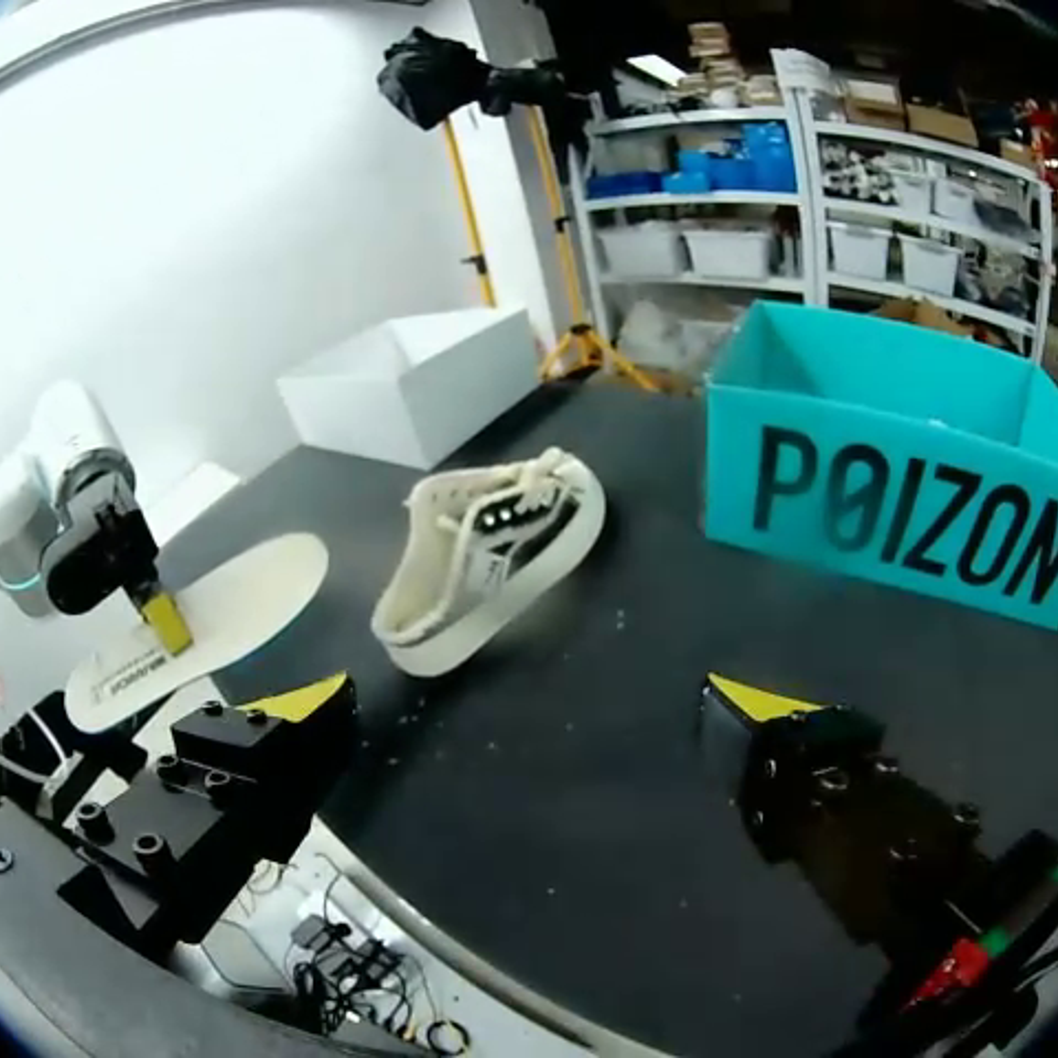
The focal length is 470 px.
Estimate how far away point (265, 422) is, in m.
1.508
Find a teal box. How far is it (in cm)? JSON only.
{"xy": [909, 457], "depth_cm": 24.9}
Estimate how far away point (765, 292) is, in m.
1.978
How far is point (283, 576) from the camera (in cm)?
30.8
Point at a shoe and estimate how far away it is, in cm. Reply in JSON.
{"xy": [501, 534], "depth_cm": 36.8}
